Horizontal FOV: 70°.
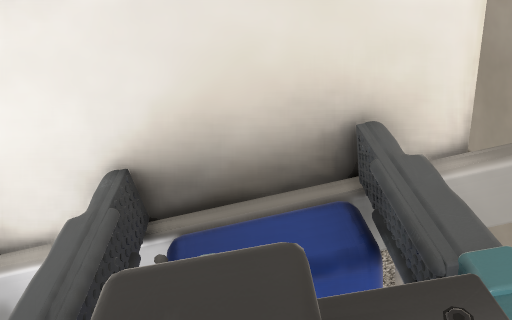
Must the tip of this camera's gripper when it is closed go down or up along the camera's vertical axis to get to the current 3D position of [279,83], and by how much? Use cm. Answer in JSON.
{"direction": "up", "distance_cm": 3.5}

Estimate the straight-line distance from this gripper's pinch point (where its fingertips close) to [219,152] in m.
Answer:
0.015

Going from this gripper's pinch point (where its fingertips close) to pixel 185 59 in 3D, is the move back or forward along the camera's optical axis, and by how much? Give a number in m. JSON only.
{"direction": "back", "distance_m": 0.024}

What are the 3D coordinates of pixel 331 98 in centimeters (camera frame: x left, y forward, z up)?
(-3.0, 14.8, 2.5)

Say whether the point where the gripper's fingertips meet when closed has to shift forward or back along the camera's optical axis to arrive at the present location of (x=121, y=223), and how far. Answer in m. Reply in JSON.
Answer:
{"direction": "back", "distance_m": 0.021}

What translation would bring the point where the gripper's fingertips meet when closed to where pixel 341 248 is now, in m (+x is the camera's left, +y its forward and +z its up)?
(-0.033, -0.032, -0.024)

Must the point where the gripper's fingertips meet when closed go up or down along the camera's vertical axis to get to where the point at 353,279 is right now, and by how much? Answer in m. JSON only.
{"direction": "down", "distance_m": 0.035}

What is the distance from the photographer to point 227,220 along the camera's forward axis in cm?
15.8

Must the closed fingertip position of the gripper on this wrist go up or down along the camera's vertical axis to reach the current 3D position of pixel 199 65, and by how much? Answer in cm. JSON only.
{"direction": "up", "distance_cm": 4.1}

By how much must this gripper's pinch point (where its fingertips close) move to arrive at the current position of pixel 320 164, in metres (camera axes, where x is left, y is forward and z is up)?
(-0.033, 0.005, 0.004)

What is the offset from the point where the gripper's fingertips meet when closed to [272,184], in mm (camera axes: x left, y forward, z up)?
(-12, 8, -5)

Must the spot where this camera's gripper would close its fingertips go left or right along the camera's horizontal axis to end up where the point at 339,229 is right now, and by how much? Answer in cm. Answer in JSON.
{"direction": "right", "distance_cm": 3.4}

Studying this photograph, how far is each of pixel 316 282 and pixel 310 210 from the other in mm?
30

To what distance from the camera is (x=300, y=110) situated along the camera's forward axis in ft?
0.489

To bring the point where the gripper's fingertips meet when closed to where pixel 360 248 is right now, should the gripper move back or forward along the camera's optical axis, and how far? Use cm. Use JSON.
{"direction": "back", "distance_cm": 3.3}

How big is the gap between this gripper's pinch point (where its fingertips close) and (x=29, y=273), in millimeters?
104

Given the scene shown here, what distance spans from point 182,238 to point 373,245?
7.2 cm

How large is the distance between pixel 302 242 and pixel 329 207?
2.1 cm

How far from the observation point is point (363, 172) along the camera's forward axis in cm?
14.9

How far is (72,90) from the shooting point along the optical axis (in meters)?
0.136
